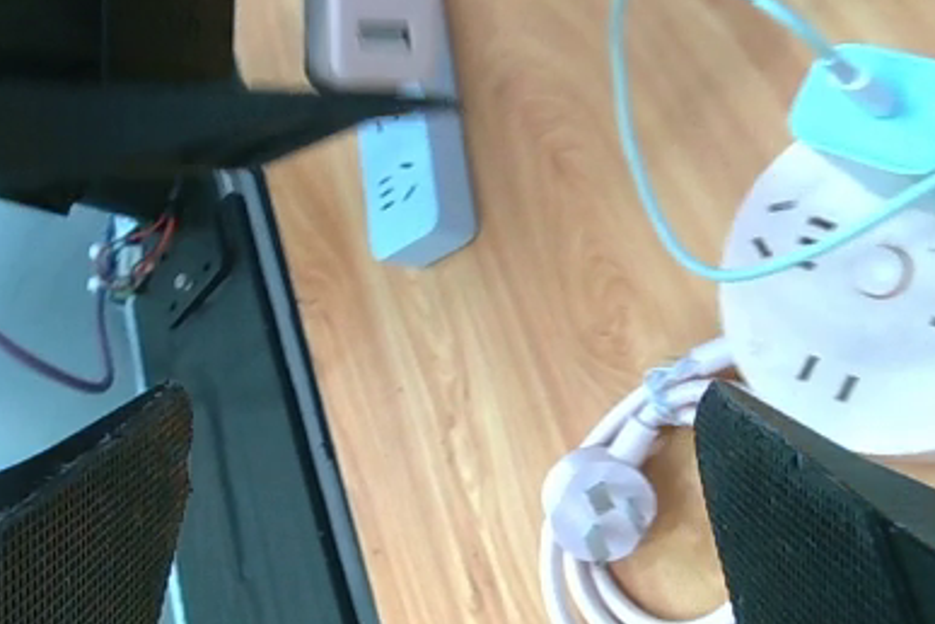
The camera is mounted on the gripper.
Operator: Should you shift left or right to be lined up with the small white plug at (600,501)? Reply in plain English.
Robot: Right, as far as I can tell.
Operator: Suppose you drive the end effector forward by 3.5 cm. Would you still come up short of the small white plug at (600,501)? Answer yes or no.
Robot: yes
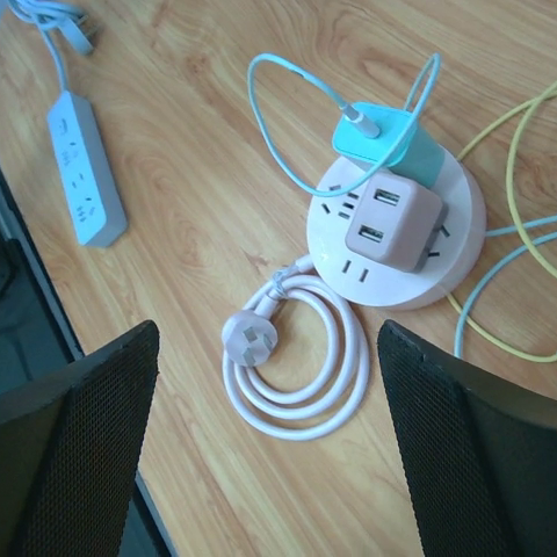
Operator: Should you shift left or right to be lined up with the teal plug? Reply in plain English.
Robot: Right, as far as I can tell.
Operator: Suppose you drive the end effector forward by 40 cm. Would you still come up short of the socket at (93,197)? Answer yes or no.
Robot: no
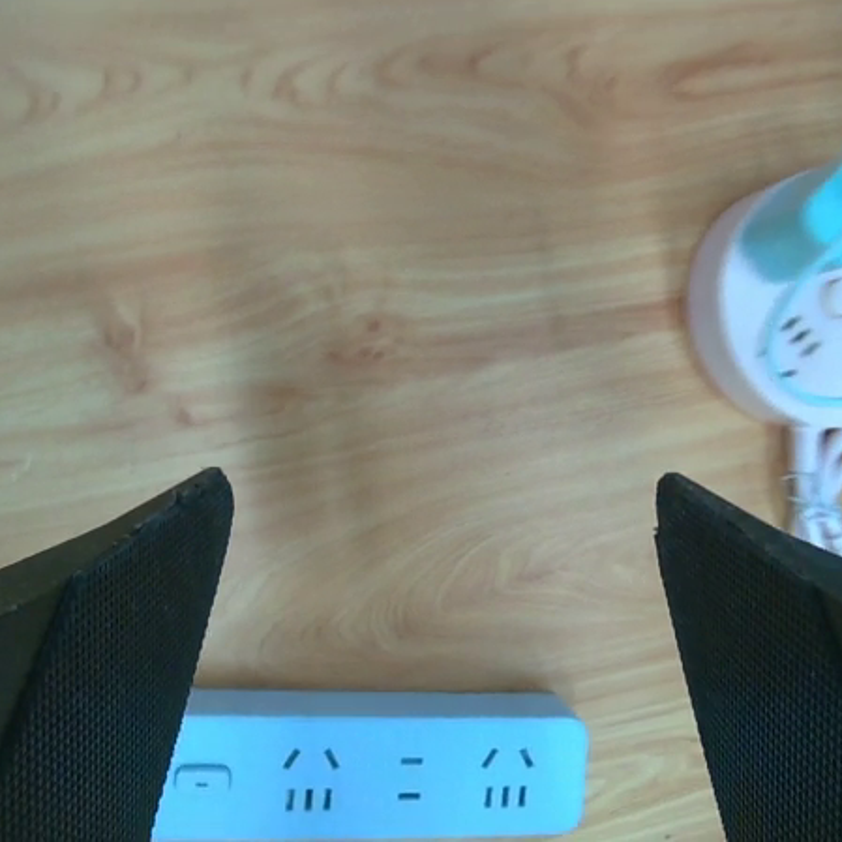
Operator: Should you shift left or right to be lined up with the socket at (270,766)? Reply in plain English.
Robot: Left, as far as I can tell.
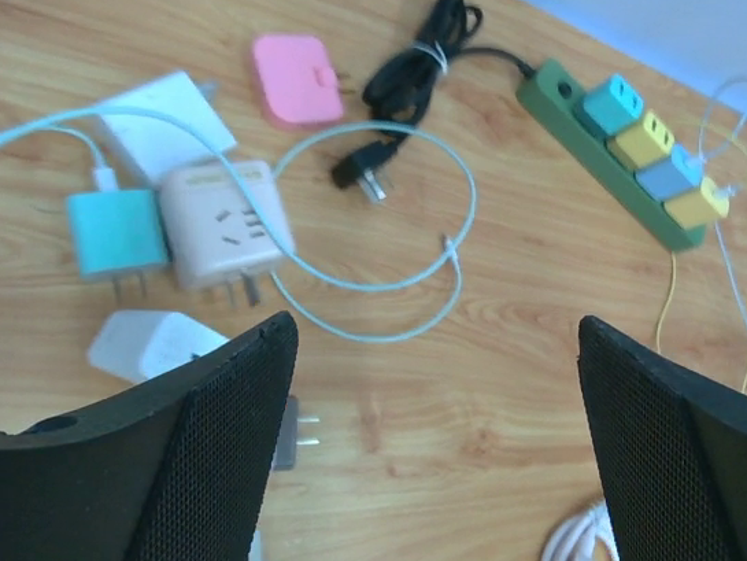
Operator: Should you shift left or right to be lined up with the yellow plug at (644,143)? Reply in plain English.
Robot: Right, as far as I can tell.
